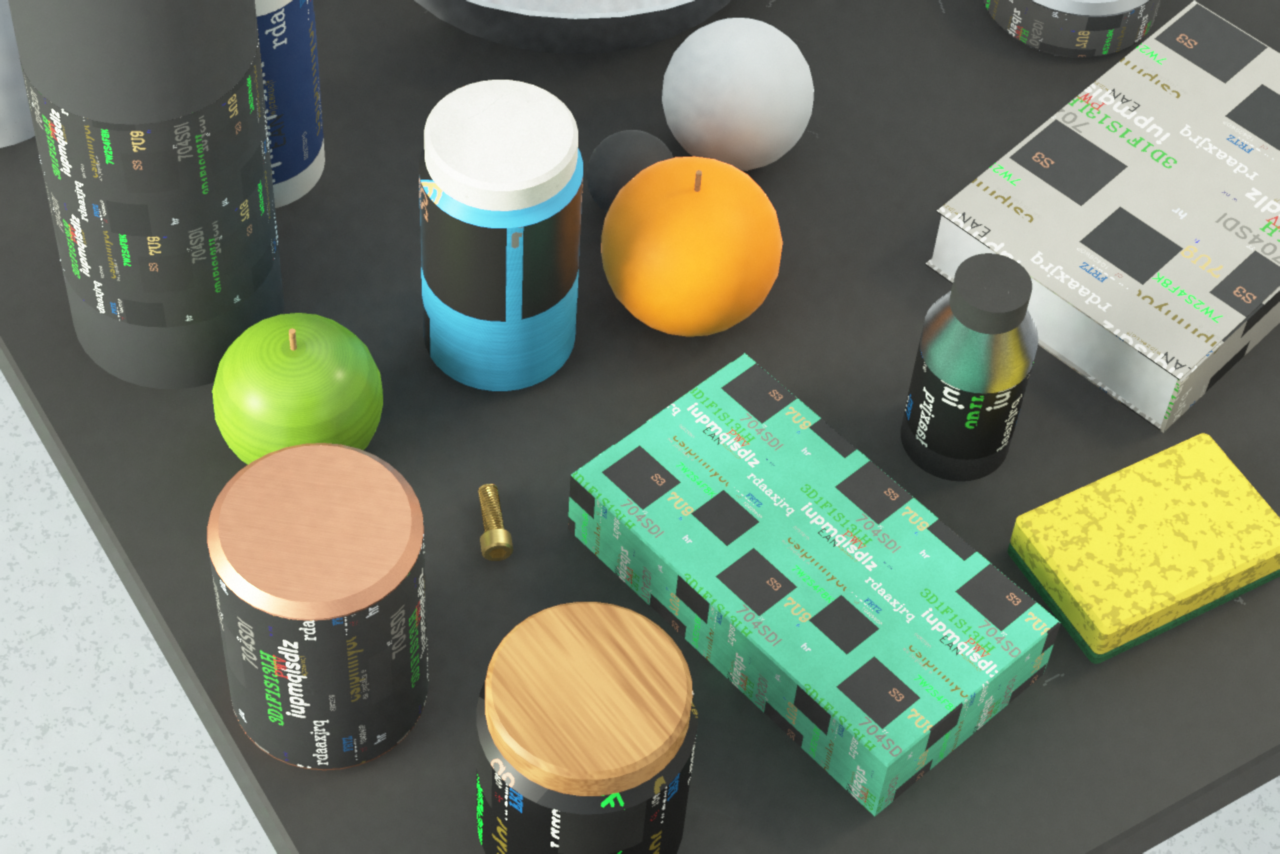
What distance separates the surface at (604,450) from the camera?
102.0cm
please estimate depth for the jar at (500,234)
95.2cm
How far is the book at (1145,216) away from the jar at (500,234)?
29.3cm
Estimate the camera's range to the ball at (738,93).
106.8cm
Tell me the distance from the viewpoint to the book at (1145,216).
106.7cm
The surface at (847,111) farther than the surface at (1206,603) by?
16.6cm
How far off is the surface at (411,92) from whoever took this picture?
113.8cm
